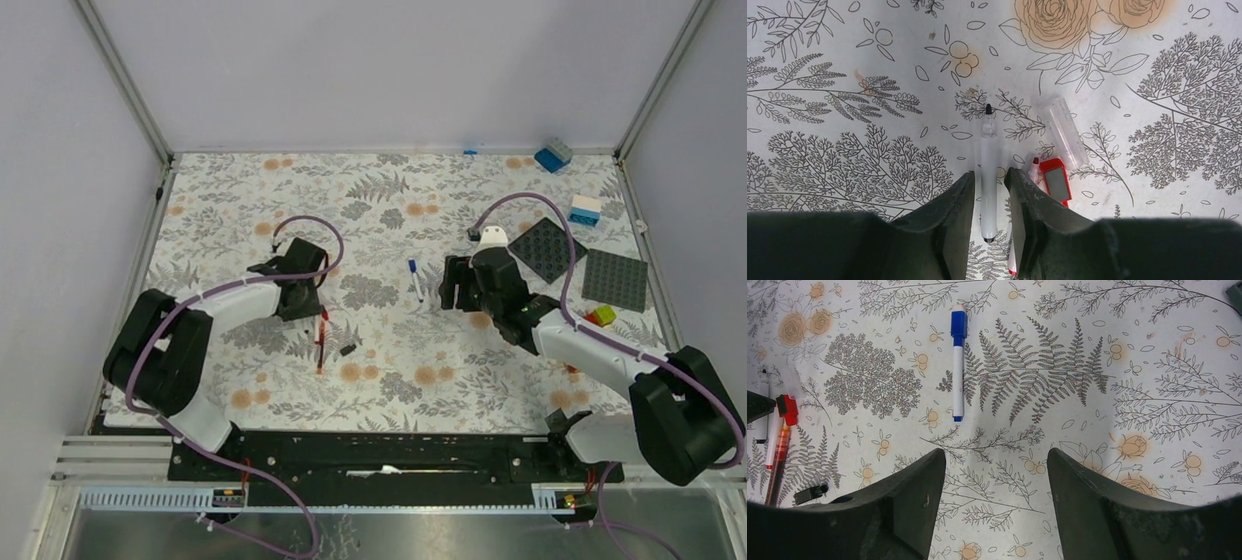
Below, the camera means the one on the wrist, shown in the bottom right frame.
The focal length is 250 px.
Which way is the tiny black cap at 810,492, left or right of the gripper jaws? left
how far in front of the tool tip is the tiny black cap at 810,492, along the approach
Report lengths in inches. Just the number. 1.2
